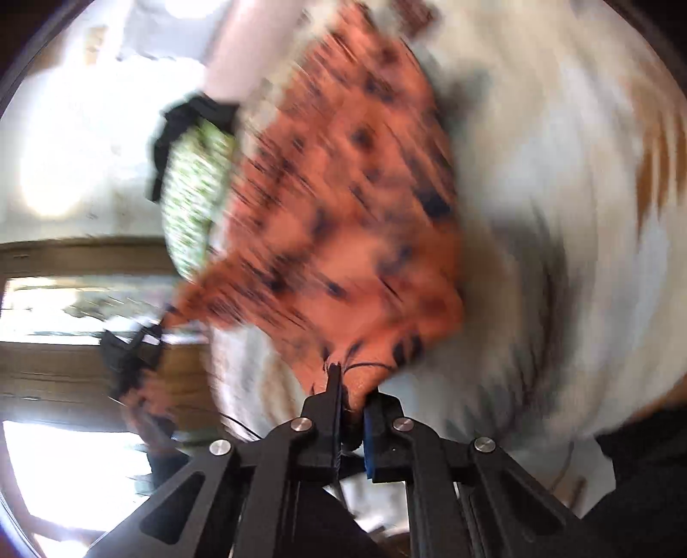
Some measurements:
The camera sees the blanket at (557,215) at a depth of 78 millimetres.
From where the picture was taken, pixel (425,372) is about 138 millimetres away.
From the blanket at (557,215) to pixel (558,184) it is 14 millimetres.
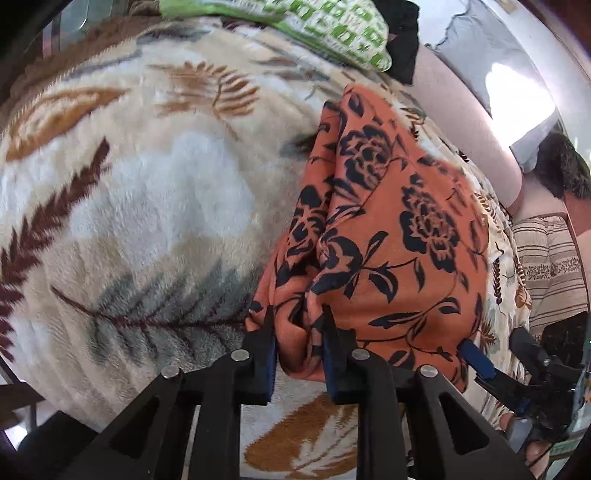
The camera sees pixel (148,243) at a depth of 114 millimetres.
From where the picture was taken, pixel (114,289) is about 98 millimetres away.
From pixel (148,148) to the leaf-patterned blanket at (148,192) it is 39 millimetres.
